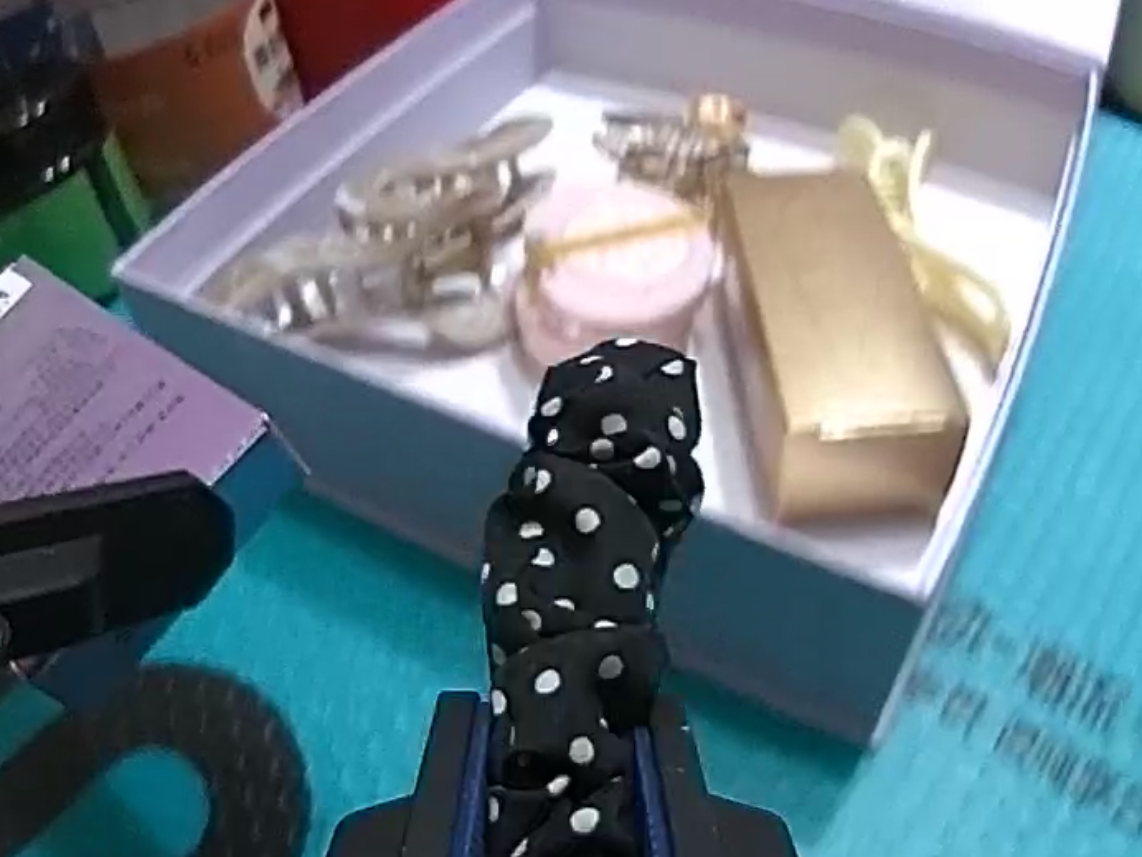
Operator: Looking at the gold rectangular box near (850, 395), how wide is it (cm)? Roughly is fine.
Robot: 5 centimetres.
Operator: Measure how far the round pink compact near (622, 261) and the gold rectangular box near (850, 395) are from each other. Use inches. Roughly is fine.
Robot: 3 inches.
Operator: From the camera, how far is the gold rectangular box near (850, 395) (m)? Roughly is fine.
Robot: 0.22 metres.
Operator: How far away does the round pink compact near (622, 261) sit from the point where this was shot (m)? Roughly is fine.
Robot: 0.26 metres.
